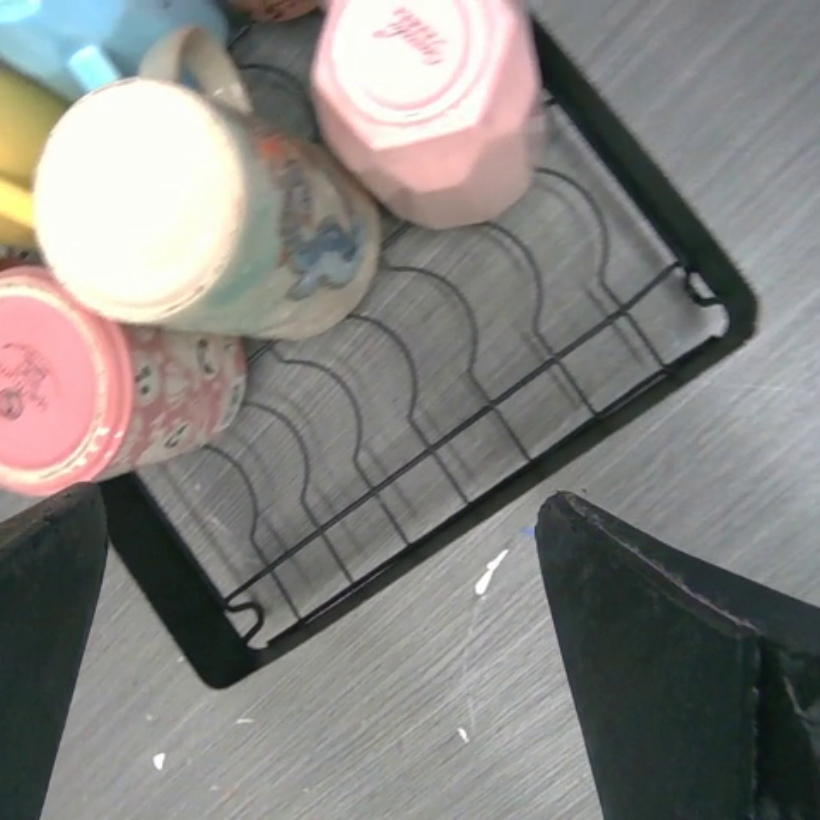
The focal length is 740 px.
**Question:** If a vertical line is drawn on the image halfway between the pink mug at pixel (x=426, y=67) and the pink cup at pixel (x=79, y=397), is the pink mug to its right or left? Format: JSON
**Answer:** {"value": "right"}

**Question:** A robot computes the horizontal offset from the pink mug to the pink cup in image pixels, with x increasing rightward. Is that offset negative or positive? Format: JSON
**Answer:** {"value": "negative"}

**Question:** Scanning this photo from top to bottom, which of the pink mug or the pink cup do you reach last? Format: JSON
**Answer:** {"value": "the pink cup"}

